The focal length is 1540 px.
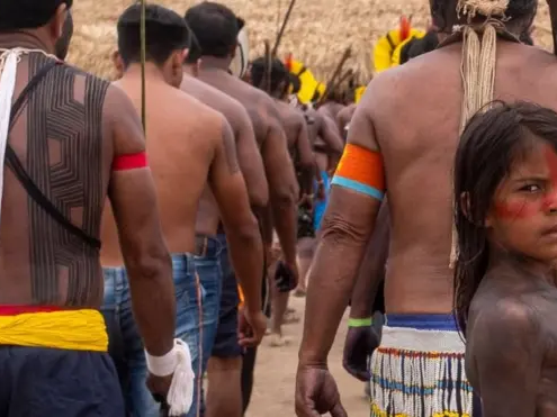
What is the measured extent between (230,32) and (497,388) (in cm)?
430

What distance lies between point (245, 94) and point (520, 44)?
3310 mm

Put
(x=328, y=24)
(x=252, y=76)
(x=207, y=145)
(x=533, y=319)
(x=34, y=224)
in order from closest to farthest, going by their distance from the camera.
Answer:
(x=533, y=319)
(x=34, y=224)
(x=207, y=145)
(x=252, y=76)
(x=328, y=24)

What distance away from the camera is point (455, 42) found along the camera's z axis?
370cm

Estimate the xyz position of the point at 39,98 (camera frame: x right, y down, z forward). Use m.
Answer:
(-0.55, -0.26, 3.57)

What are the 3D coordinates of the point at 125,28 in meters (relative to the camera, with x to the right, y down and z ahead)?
(-0.53, -0.62, 5.33)

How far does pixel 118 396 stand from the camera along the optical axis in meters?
3.66

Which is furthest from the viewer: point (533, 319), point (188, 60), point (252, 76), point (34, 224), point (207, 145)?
point (252, 76)

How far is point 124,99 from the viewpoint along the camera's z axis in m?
3.64

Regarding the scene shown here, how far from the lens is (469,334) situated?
103 inches

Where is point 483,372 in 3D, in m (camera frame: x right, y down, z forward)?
(0.34, 0.27, 2.55)

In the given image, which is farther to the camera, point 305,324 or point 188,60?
point 188,60

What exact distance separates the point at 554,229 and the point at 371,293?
167 centimetres

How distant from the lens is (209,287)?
18.4 ft

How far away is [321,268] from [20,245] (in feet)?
2.52

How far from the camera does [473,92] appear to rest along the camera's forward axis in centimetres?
353

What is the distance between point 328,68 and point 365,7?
4.46 ft

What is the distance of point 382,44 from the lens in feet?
39.0

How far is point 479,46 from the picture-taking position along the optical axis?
11.8 feet

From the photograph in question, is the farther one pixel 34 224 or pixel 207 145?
pixel 207 145

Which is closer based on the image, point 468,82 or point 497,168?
point 497,168

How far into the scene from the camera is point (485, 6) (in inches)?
143

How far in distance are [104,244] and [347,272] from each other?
120 cm
